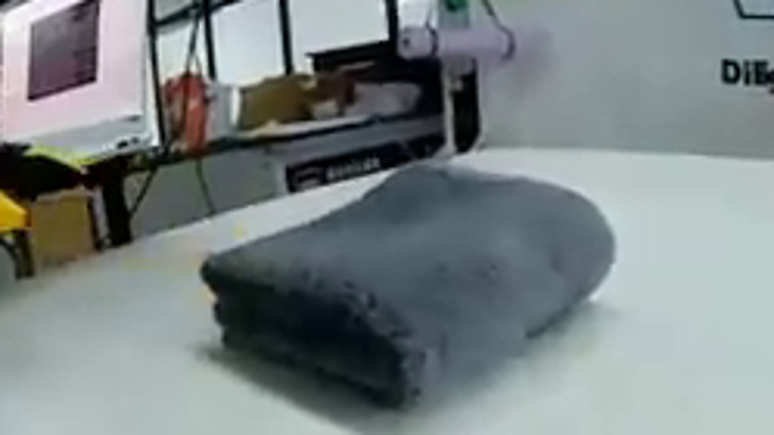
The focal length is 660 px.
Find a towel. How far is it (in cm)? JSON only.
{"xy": [408, 271], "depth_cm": 32.8}
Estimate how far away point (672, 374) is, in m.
0.328
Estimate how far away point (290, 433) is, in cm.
30.1
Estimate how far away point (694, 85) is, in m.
2.456
